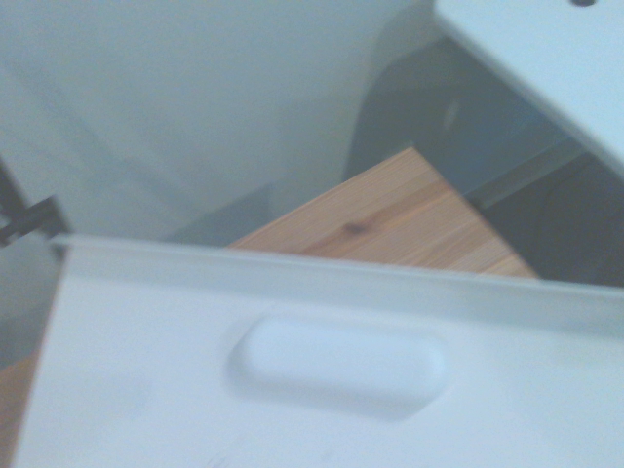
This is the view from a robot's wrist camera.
> The spot at (265, 117): less than 2 m from camera?
yep
> The spot at (206, 73): less than 1.3 m from camera?
yep
> The spot at (560, 33): less than 0.3 m from camera?
nope
> The spot at (541, 93): less than 0.4 m from camera?
nope
> The spot at (496, 264): less than 1 m from camera?
yep
> The spot at (584, 138): less than 2 m from camera?
yep
